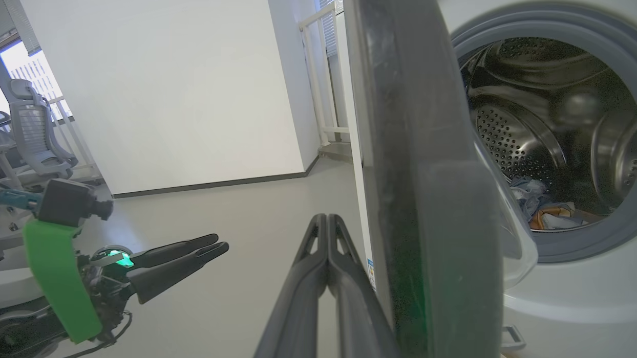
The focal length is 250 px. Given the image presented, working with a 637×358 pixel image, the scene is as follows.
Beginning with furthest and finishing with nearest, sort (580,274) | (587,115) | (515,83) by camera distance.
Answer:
(515,83) → (587,115) → (580,274)

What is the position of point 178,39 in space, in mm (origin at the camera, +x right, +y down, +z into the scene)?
(-811, -813, 1431)

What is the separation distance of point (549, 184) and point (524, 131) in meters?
0.138

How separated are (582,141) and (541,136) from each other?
71 mm

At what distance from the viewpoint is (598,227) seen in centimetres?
26.3

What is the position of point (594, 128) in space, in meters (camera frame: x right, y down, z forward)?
(0.538, -0.099, 0.458)

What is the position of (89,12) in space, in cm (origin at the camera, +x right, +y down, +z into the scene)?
(-139.8, -102.2, 144.5)

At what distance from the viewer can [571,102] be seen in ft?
1.563

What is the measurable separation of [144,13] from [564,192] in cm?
202.0

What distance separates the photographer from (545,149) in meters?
0.530

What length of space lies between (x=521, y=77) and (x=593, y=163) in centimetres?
22.1

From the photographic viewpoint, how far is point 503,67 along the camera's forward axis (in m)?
0.525

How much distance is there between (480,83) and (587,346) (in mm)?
528

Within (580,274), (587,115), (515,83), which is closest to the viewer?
(580,274)

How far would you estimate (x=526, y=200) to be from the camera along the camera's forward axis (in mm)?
464

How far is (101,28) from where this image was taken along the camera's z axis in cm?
147.6

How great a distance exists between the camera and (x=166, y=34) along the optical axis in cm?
143.4

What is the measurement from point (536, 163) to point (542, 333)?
0.360 m

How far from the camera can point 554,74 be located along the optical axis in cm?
46.9

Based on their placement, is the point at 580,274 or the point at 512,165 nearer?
the point at 580,274

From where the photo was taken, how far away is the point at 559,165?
1.660 feet

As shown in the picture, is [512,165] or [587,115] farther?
[512,165]
